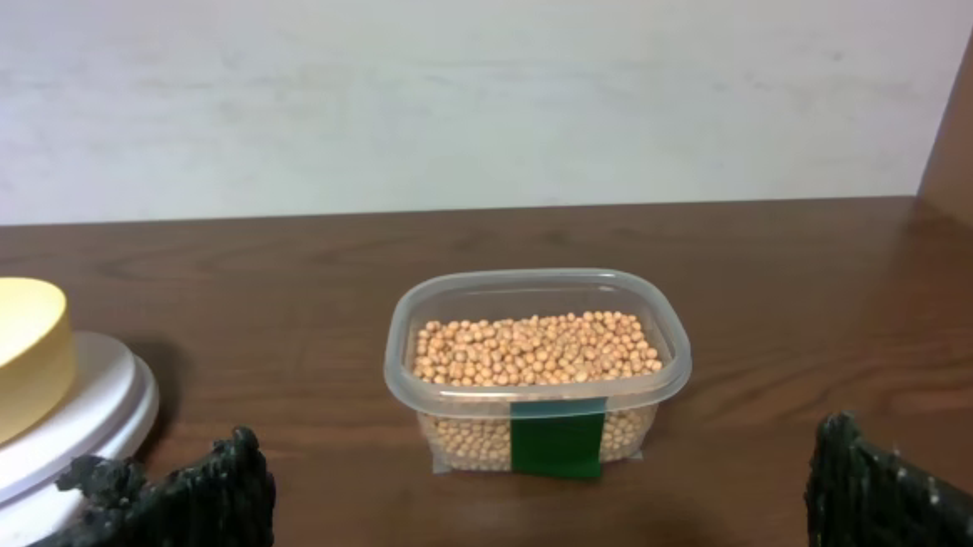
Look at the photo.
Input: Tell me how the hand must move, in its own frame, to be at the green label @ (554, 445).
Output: 1.3 centimeters to the right, 11.8 centimeters down, 15.2 centimeters forward
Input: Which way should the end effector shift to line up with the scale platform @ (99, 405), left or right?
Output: left
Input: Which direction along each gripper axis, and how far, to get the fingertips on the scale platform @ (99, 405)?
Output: 23.5 centimeters to the left, 10.6 centimeters down, 16.7 centimeters forward
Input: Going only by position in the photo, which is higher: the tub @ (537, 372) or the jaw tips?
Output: the tub @ (537, 372)
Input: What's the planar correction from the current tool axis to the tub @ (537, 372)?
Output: 0.4 centimeters to the right, 8.5 centimeters down
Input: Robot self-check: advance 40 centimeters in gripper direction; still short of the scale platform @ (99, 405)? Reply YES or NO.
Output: NO
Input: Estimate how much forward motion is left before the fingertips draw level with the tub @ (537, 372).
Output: 17.1 centimeters
